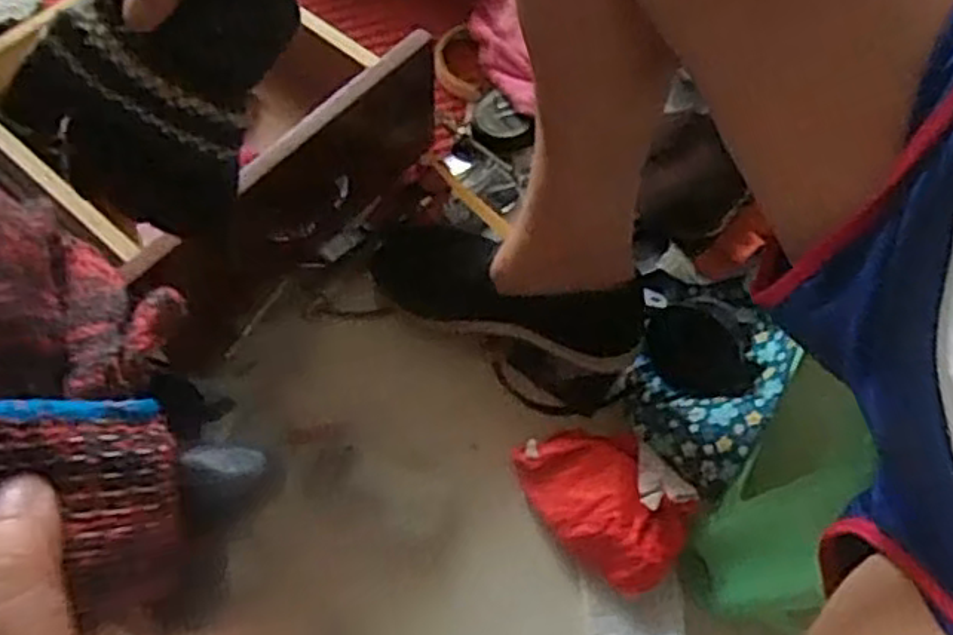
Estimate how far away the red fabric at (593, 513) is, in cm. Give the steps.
Edges: (530, 441), (666, 580)
Real size ≈ 14.9 cm
Apparent size = √((666 − 530)² + (580 − 441)²) = 194 px
Focal length ≈ 850 px
Distance from the camera = focal length × real size / apparent size = 850 × 14.9 / 194 = 65.3 cm
